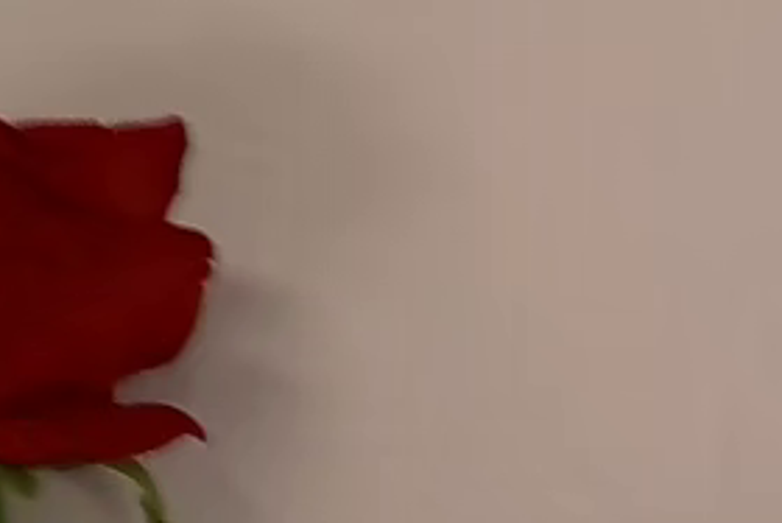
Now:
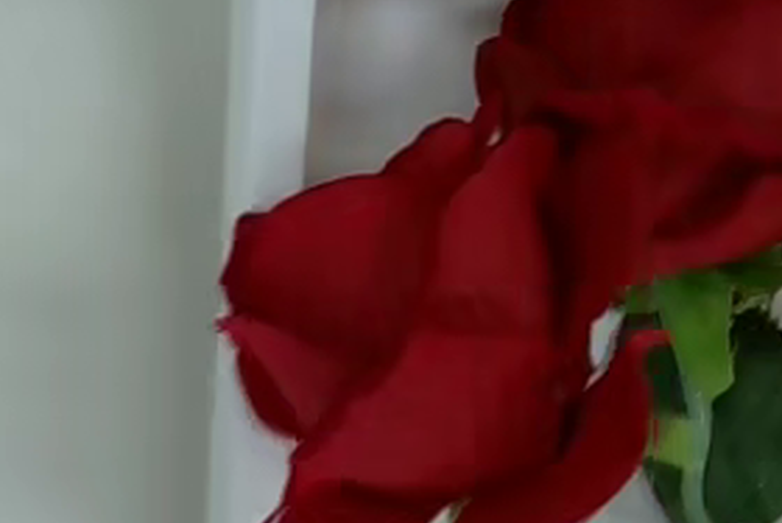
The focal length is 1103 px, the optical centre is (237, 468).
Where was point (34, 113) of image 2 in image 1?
out of view
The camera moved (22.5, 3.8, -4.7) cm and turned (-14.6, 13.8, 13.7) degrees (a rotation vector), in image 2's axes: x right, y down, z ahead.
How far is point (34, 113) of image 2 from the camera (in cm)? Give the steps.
Match in image 1: out of view, so can't triangulate
Depth by eye ≈ 26.3 cm
